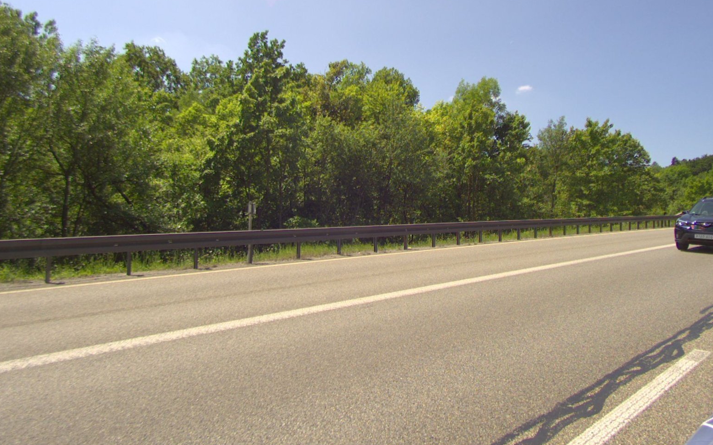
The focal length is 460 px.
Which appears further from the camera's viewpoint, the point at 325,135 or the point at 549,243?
the point at 325,135

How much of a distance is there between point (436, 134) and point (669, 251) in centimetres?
1734

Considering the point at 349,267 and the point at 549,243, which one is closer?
the point at 349,267

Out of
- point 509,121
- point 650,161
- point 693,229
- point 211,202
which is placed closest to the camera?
point 693,229

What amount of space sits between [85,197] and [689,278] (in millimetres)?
16720

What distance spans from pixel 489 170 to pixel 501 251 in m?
15.4

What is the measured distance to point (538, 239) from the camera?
56.7 ft

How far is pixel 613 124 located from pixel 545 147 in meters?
5.54

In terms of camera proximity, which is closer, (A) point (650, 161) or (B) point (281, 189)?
(B) point (281, 189)

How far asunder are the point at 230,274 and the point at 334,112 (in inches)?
741

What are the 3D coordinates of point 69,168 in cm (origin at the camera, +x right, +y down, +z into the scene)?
(-958, -174, 1508)

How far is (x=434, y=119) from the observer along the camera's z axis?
29.7 meters

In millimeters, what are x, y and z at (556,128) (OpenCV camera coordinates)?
(16854, -7655, 38407)

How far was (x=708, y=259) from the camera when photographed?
12.0 m

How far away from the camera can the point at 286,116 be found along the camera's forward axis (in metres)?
19.8

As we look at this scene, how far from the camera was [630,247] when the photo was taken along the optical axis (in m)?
14.6

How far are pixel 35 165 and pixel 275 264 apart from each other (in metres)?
9.60

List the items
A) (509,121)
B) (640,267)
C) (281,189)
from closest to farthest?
(640,267)
(281,189)
(509,121)

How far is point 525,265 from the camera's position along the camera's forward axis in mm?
10288

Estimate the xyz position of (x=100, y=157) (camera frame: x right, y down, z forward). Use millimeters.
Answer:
(-8000, -1959, 14069)

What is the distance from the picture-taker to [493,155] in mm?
33226

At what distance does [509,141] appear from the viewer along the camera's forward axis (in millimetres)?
32472

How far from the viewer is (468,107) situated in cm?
3285
